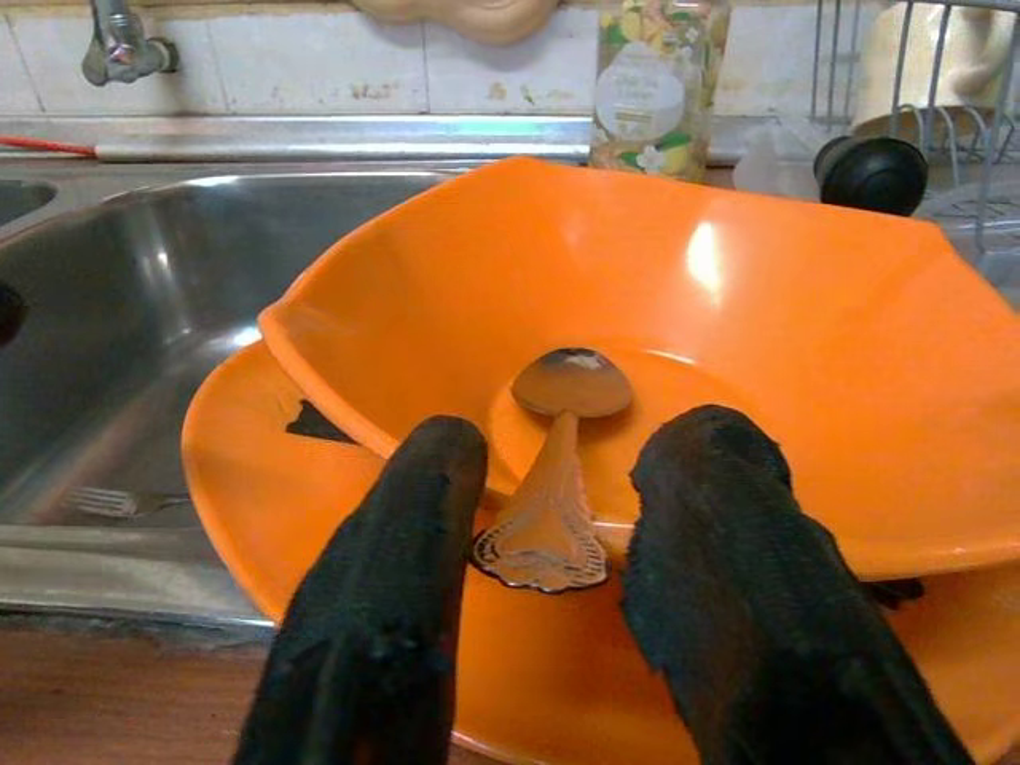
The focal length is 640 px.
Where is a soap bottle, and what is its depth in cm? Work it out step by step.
Pixel: (660, 47)
Opposite edges: (596, 83), (712, 91)
Size in pixels = √((712 - 596)² + (91 - 83)²) = 116 px
Physical size ≈ 7.4 cm
Distance = focal length × physical size / size in pixels = 640 × 7.4 / 116 = 40.8 cm
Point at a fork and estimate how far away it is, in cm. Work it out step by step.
Pixel: (112, 502)
Opposite edges: (62, 499), (169, 506)
Size in pixels = √((169 - 62)² + (506 - 499)²) = 107 px
Physical size ≈ 7.0 cm
Distance = focal length × physical size / size in pixels = 640 × 7.0 / 107 = 41.9 cm
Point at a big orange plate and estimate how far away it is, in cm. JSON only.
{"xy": [558, 689], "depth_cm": 13.1}
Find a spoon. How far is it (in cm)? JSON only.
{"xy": [539, 545], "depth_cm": 10.3}
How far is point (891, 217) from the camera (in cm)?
21.3
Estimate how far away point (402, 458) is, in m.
0.088
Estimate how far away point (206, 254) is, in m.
0.518
